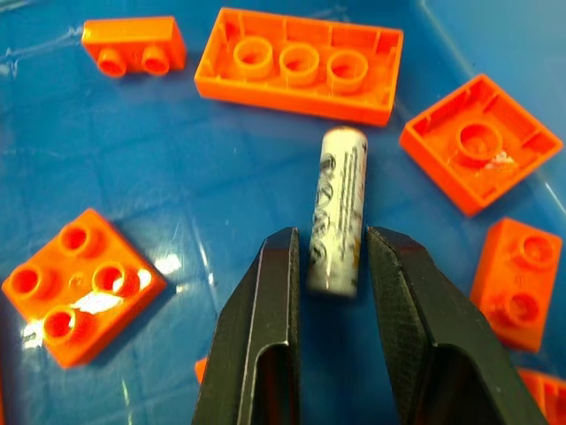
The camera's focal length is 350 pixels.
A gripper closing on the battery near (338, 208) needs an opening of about 1.5 cm.
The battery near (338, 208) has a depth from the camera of 10.0 cm.
